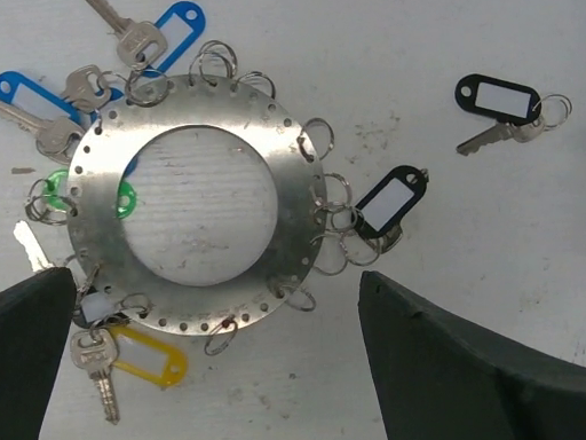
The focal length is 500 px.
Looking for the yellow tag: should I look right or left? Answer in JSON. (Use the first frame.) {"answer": "left"}
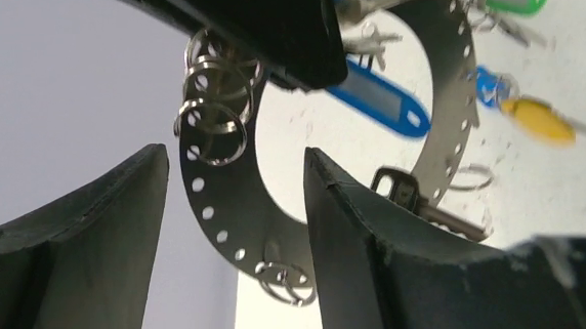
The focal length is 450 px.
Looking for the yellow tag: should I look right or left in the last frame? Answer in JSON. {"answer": "right"}
